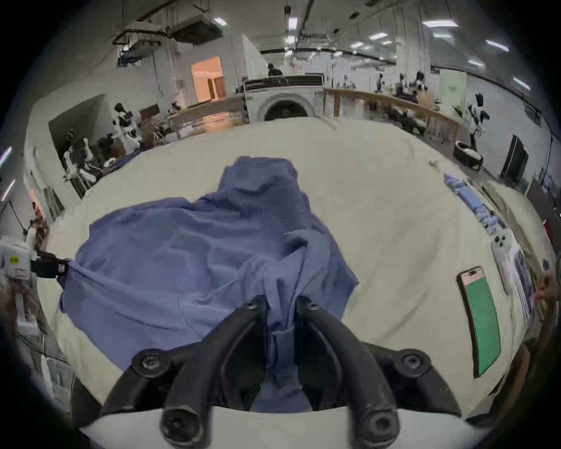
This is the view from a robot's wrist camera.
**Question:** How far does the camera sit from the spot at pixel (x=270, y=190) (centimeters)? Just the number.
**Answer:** 20.6

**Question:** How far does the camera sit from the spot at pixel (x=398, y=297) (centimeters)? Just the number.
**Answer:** 14.5

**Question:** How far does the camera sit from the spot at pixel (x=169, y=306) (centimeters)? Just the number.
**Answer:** 13.9

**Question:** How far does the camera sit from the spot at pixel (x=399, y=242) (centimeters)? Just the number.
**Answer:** 19.4

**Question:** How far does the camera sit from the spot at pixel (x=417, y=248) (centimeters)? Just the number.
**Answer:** 18.3

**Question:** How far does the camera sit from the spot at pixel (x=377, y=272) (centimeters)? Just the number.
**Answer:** 17.0

